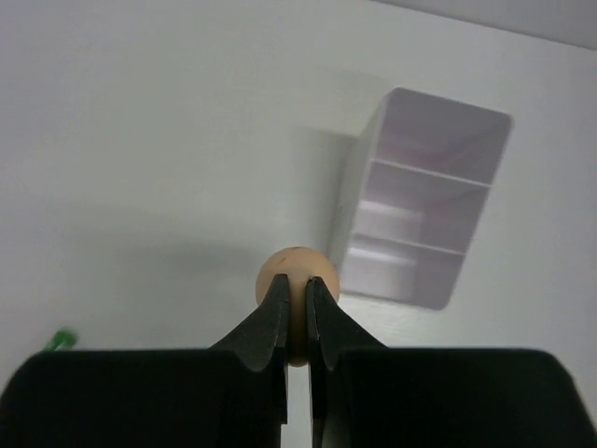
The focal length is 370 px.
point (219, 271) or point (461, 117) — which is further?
point (219, 271)

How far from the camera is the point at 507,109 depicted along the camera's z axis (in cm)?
40.6

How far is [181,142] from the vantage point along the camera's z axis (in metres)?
0.36

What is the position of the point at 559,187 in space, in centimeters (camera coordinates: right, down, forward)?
(28.2, -4.6, 40.4)

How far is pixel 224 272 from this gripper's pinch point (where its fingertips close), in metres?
0.21

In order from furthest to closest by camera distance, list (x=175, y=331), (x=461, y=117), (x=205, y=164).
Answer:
(x=205, y=164), (x=175, y=331), (x=461, y=117)

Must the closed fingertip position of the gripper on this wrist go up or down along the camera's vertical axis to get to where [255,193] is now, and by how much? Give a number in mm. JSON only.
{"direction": "up", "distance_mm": 56}

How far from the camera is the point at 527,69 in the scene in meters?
0.42

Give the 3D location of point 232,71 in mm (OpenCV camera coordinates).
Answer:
(-74, -160, 373)

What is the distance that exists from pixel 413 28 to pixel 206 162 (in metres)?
0.27

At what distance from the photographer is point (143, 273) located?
0.34 meters

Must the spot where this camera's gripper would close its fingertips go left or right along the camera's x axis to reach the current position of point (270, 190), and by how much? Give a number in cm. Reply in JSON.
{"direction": "left", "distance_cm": 3.2}

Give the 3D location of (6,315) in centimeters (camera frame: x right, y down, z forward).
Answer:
(-26.3, 7.6, 32.0)

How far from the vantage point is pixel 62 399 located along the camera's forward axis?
0.03 meters

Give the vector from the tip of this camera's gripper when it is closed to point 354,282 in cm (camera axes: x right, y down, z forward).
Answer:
(5.1, 3.1, 21.0)

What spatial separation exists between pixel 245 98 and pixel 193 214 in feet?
0.42

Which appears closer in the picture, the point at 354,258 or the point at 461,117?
the point at 461,117

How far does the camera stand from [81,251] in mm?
334

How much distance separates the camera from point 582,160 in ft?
1.35

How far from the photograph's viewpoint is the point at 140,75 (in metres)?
0.36

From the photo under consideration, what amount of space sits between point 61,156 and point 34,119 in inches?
1.73

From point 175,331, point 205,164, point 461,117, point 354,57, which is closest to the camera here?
point 461,117

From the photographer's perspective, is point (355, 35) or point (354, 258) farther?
point (355, 35)

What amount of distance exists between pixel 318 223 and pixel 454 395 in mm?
333

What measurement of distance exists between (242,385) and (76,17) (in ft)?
1.47

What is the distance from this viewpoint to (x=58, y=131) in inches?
13.57

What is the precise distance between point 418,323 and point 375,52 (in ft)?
0.95
